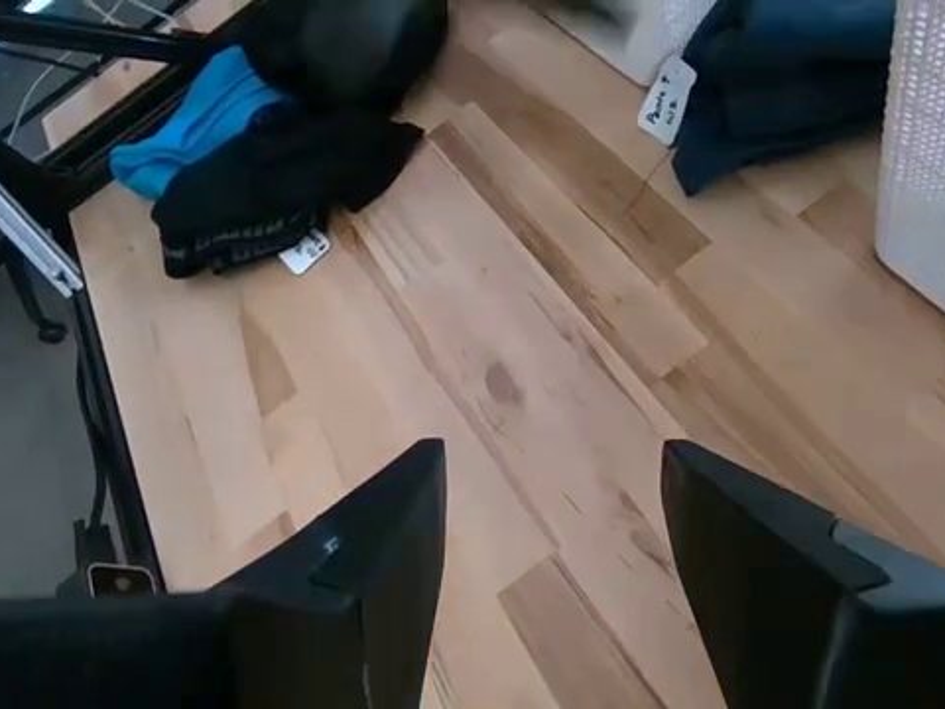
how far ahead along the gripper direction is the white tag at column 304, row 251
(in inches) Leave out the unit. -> 16
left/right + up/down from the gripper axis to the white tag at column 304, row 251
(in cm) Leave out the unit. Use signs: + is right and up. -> [-17, -4]
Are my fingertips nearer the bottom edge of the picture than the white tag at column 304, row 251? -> yes
